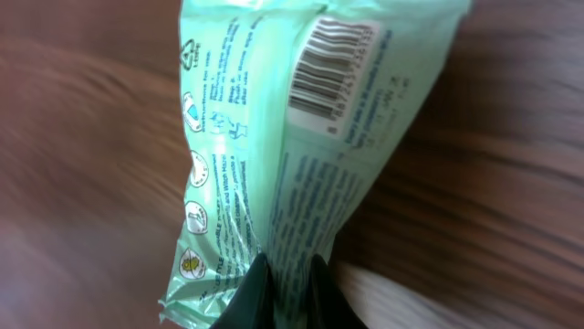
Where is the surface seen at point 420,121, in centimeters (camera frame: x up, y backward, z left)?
(1.2, -8.5, -3.8)

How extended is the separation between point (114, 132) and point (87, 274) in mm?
111

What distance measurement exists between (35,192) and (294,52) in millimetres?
235

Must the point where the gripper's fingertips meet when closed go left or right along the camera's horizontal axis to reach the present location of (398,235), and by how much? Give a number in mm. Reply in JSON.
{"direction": "right", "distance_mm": 35}

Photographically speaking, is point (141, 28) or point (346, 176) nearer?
point (346, 176)

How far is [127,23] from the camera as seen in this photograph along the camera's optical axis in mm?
137

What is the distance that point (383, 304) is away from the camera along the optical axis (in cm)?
9.9

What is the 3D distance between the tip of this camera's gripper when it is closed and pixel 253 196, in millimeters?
27

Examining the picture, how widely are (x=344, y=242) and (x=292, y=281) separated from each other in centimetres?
2.8

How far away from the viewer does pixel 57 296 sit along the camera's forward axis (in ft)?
0.748

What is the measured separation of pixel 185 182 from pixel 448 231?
10.7 centimetres

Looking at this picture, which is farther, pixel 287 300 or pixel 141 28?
pixel 141 28

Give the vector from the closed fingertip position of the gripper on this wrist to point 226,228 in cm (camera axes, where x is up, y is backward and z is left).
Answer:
(1.0, -1.5, 2.3)

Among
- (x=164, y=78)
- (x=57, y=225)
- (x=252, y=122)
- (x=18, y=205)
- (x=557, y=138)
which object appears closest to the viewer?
(x=557, y=138)

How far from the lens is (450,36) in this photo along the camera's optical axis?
3.08 inches

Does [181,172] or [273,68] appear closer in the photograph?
[273,68]

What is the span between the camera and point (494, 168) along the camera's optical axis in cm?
7.8

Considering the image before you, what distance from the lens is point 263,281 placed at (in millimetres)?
73

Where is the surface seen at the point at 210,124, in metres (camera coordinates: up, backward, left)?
(0.014, -0.104, 0.028)

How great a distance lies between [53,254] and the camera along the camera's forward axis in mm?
220

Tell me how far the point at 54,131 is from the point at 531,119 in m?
0.239

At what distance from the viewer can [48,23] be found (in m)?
0.169

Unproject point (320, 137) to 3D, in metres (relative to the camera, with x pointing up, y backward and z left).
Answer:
(0.007, -0.086, -0.009)

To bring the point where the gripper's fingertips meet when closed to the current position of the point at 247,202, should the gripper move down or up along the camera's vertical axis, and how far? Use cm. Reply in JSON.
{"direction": "up", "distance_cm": 2.2}

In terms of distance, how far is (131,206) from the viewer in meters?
0.159

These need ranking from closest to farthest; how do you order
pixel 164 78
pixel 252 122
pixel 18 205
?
pixel 252 122, pixel 164 78, pixel 18 205

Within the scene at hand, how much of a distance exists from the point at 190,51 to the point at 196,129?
0.088ft
